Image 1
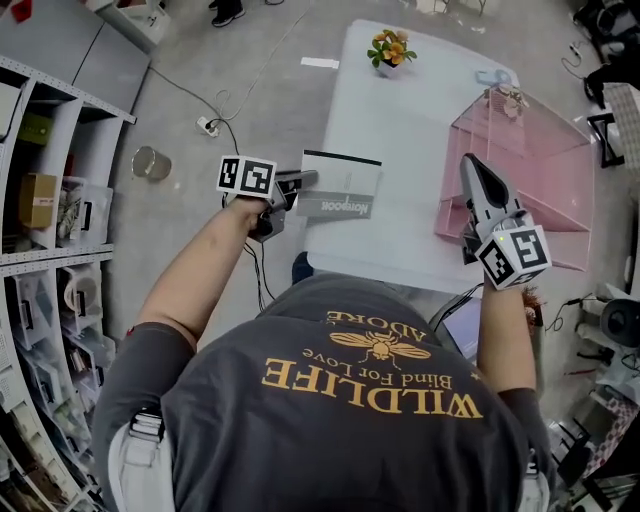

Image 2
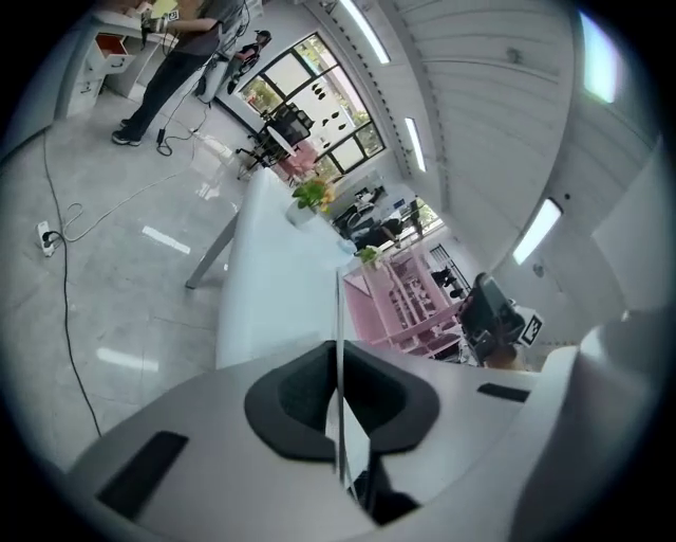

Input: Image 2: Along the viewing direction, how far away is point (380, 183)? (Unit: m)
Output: 4.40
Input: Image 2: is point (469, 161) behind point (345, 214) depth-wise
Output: No
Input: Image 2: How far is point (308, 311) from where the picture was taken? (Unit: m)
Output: 0.31
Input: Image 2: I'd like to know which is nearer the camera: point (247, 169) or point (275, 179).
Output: point (275, 179)
